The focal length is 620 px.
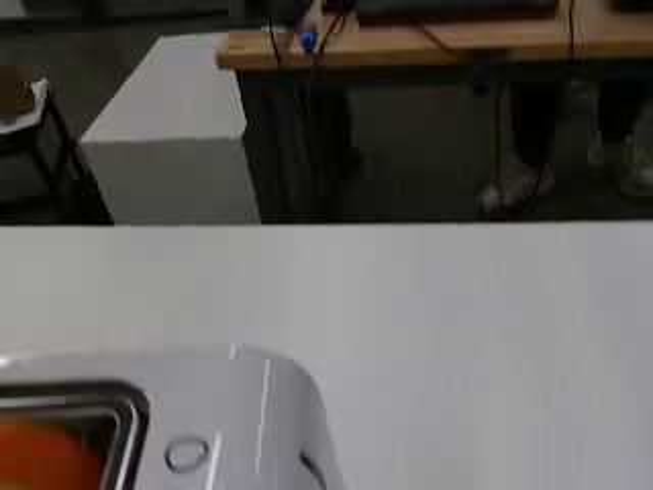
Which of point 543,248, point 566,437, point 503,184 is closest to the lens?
point 566,437

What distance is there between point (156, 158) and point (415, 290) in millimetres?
1027

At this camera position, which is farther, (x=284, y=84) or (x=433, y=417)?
(x=284, y=84)

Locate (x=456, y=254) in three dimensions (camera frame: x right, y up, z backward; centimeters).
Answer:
(12.0, -0.9, -58.6)

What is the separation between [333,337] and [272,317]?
0.06 metres

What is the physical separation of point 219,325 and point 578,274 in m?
0.32

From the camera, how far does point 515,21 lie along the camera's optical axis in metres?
1.08

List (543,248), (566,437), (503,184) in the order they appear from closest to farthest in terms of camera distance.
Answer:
(566,437) < (543,248) < (503,184)

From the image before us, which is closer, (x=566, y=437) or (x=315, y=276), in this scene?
(x=566, y=437)

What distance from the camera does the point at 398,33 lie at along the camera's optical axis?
1.10 meters

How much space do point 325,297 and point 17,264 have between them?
0.33m

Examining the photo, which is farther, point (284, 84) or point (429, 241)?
point (284, 84)

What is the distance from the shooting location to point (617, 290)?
0.53 m

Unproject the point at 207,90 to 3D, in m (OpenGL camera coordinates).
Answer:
(-0.304, 0.384, -1.547)

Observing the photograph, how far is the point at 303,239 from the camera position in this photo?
62.5 centimetres

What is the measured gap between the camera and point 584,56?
1.00 m

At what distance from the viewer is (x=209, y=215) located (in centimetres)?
151.6

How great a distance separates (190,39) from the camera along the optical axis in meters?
1.80

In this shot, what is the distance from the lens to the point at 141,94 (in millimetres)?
1573

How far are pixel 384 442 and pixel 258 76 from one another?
0.91 m

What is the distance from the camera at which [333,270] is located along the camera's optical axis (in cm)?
58.6

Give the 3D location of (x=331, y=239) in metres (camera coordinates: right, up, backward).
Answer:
(0.002, 0.005, -0.620)

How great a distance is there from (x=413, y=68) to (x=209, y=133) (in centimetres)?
51.5
